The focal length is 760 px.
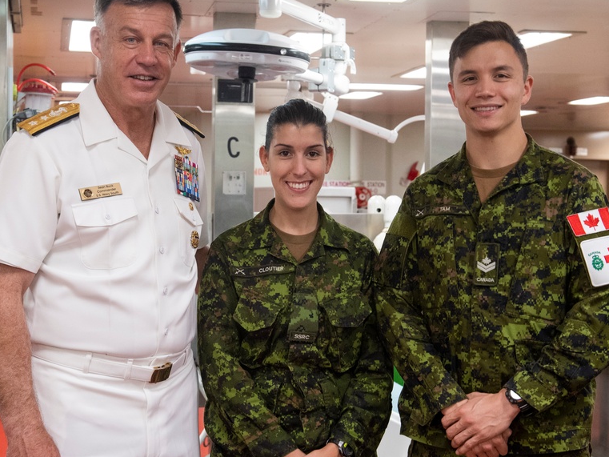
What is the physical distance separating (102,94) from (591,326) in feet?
4.52

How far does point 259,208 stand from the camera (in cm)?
589

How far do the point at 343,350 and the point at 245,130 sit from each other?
296 cm

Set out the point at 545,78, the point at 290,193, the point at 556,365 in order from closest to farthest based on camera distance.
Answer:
the point at 556,365
the point at 290,193
the point at 545,78

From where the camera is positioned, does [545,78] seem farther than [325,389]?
Yes

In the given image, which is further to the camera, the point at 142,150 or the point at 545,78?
the point at 545,78

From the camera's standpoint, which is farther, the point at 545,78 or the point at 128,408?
the point at 545,78

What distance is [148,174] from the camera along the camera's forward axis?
2.03 m

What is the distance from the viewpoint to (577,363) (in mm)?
1850

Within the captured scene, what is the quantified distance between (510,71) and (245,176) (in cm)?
304

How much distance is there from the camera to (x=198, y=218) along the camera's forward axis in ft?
7.19

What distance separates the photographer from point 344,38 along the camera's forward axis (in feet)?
14.0

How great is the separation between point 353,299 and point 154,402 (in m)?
0.62

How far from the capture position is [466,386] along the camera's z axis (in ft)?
6.58

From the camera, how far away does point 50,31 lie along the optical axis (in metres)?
5.63

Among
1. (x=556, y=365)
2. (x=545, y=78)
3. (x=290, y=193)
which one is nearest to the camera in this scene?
(x=556, y=365)

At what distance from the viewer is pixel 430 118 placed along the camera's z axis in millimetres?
5213

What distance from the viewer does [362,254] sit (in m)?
2.25

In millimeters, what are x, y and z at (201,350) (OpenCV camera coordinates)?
(-291, 343, 2150)

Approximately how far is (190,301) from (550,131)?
12.3m

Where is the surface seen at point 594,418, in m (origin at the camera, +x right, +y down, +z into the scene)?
(1.32, 0.86, 3.46)

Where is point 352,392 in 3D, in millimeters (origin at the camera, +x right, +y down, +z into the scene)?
(133, 456, 2119)

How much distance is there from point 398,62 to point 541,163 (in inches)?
201
